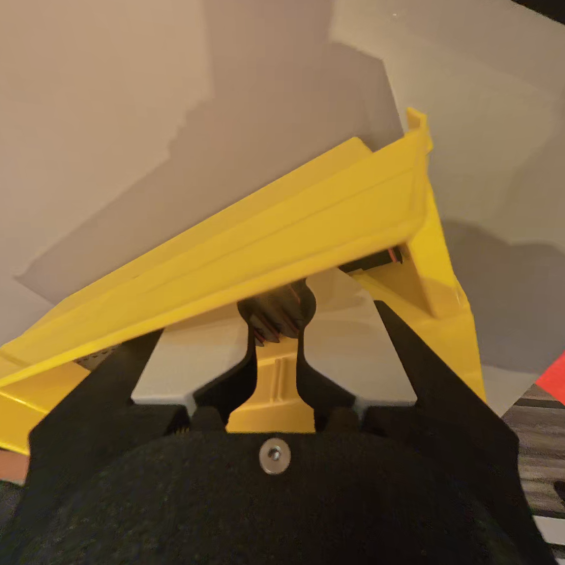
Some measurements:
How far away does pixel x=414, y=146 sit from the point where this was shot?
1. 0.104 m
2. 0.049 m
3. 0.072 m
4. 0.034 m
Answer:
3. 0.072 m
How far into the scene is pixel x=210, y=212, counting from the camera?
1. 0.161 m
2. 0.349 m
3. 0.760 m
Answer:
1. 0.161 m
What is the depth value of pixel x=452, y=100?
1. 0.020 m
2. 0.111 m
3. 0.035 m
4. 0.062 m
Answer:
2. 0.111 m
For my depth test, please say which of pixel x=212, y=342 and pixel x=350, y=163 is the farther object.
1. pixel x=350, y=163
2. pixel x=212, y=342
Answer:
1. pixel x=350, y=163
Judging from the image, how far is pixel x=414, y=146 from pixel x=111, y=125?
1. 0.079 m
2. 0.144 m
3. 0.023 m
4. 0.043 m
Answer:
2. 0.144 m
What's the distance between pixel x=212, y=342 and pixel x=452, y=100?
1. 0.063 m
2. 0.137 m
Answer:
2. 0.137 m
